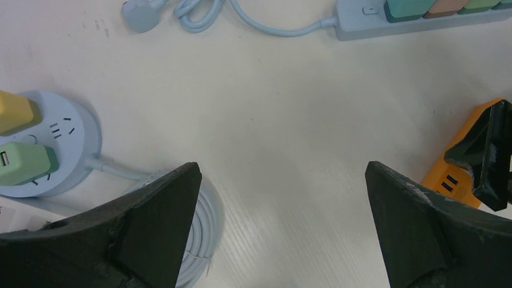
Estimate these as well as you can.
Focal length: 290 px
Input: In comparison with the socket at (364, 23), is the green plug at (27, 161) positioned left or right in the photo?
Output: left
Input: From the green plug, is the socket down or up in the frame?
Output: up
